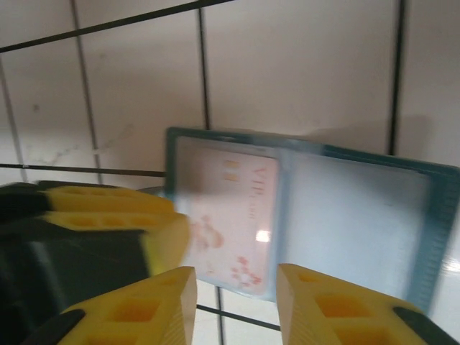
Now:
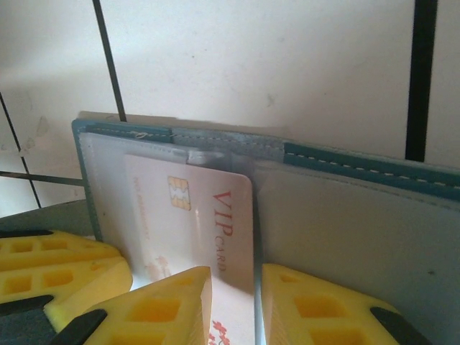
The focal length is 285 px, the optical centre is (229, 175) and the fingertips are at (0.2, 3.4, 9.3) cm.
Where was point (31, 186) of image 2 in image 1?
[99, 178]
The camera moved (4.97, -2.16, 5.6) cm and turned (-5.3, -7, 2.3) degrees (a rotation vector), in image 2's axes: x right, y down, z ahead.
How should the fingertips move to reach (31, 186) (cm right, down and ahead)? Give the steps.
Same point in image 1: (99, 178)
Lens distortion: small
With the camera's turn undone = (99, 178) rotated by (5.3, 7, -2.3) degrees = (138, 156)
Parallax in x = 138 − 31 = 107 px
Pixels from centre = 138 − 229 = -91 px
Depth = (focal length × move right − pixels from centre × move ahead) ÷ parallax = (285 × 4.97 − (-91) × 5.6) ÷ 107 = (1416.45 − (-509.6)) ÷ 107 = 1926.05 ÷ 107 = 18.0 cm
Right of the camera ≈ -12.7 cm
Down from the camera ≈ 0.7 cm
Offset = (right, down, depth) − fingertips = (-12.7, 0.7, 18.0) − (0.2, 3.4, 9.3) = (-12.9, -2.7, 8.7) cm
Would closing now pinch that exact spot? no
